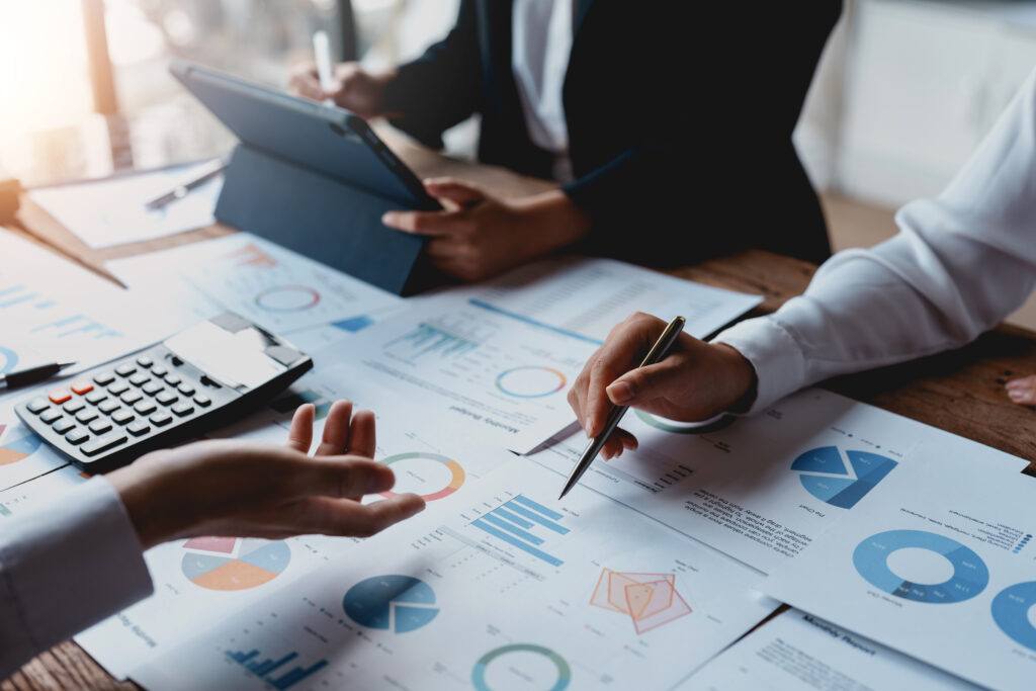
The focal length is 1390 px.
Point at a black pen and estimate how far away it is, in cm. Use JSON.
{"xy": [621, 411], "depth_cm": 80.1}
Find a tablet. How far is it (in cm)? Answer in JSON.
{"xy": [306, 135], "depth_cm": 104.1}
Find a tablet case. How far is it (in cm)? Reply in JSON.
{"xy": [319, 219], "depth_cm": 109.6}
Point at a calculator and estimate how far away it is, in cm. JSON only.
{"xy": [164, 393], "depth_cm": 84.2}
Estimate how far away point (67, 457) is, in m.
0.805
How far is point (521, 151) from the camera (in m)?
1.368
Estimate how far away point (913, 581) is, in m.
0.711
